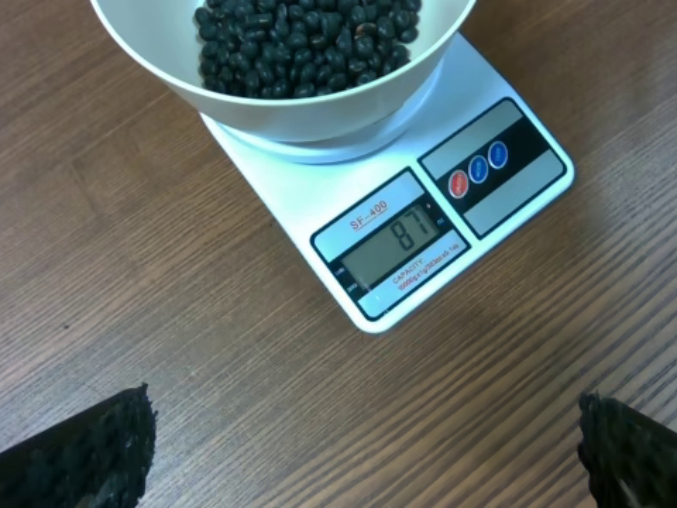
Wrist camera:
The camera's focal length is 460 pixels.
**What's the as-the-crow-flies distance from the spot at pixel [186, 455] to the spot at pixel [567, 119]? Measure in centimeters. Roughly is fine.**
About 29 cm apart.

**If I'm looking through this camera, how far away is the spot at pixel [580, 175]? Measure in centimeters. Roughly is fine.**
I'd estimate 26 cm.

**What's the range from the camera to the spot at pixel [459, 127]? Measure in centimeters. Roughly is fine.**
About 25 cm.

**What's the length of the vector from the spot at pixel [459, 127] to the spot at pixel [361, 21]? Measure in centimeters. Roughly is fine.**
They're about 8 cm apart.

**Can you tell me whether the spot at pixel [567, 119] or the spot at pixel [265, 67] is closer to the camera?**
The spot at pixel [265, 67] is closest.

